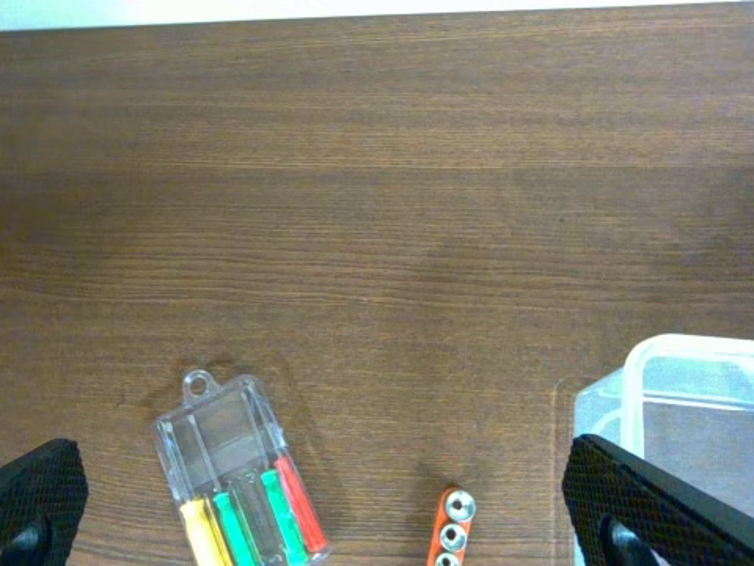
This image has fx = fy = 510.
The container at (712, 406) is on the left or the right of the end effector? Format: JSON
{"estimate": "right"}

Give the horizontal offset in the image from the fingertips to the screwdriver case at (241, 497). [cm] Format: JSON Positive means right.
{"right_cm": -5.1}

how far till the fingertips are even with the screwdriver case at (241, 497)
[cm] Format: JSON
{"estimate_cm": 14.5}

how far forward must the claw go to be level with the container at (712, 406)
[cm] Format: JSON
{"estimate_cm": 16.5}

